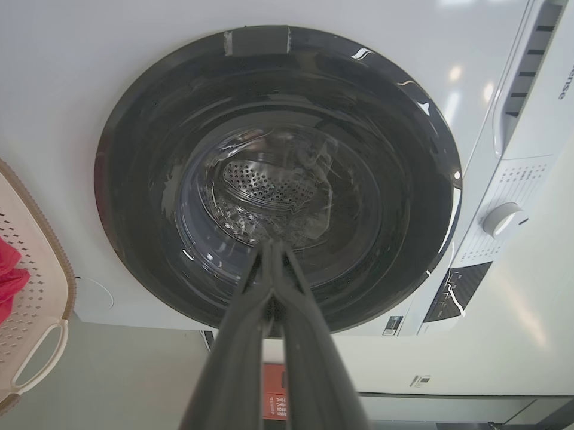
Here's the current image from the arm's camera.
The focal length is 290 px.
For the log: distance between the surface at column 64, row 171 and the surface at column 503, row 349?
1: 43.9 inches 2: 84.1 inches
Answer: 1: 43.9 inches
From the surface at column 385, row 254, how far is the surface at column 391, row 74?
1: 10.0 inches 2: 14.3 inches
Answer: 1: 10.0 inches
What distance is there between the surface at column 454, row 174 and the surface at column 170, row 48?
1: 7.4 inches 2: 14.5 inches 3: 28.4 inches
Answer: 2: 14.5 inches
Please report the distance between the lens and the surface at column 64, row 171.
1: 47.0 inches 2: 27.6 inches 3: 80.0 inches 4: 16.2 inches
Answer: 4: 16.2 inches
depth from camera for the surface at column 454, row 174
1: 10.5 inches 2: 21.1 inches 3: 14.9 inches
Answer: 3: 14.9 inches
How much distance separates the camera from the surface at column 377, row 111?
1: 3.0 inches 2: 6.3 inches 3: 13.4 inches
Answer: 3: 13.4 inches
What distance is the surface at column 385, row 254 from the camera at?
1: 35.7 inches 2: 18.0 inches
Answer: 2: 18.0 inches
